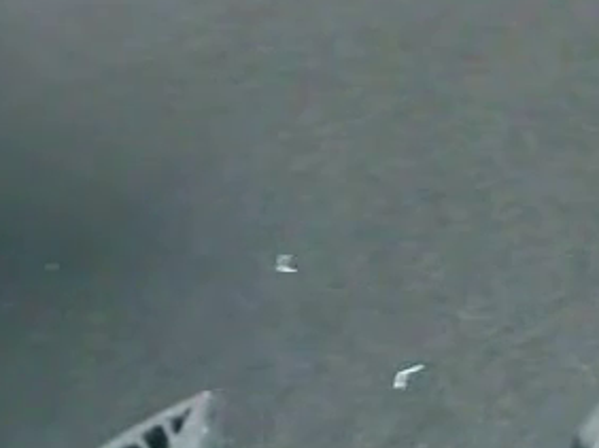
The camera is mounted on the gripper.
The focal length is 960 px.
Looking at this photo, what's the depth of the black table cloth located at [434, 96]? Use centimetres.
31.4 centimetres

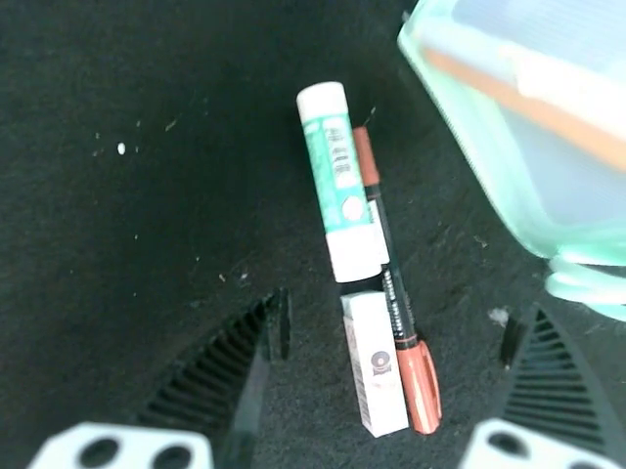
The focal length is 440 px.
Looking at this photo, what's the depth of the white eraser located at [376, 376]? Use centimetres.
18.8 centimetres

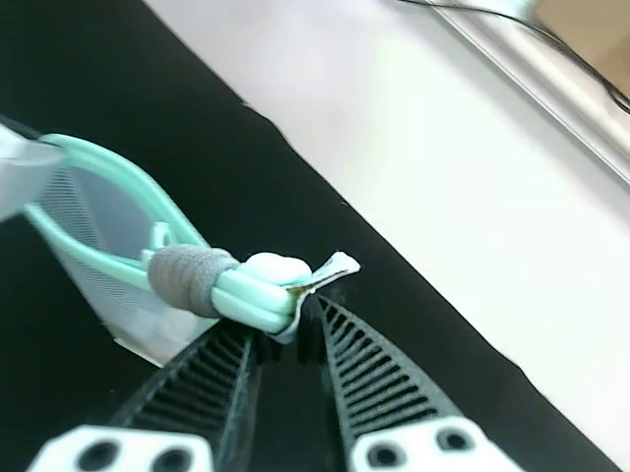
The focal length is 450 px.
Looking at this photo, what's the depth of the spot at pixel [308, 118]? Use centimetres.
49.6 centimetres

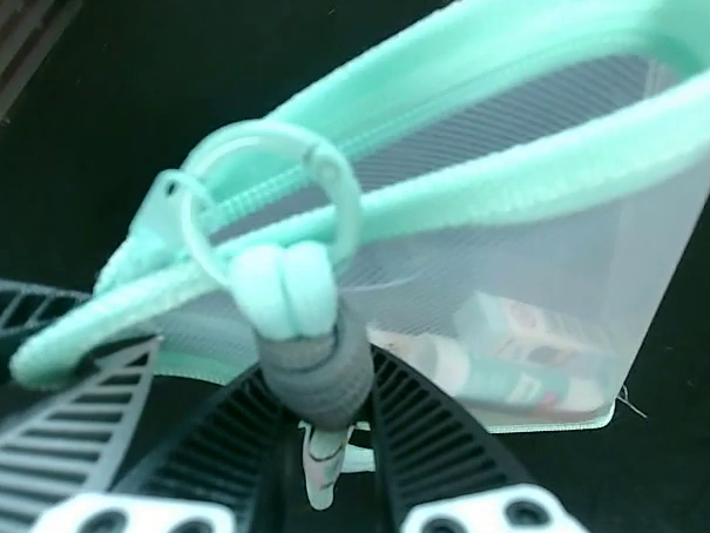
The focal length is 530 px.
Looking at this photo, what's the depth of the spot at pixel [318, 59]? Use centimetres.
40.9 centimetres

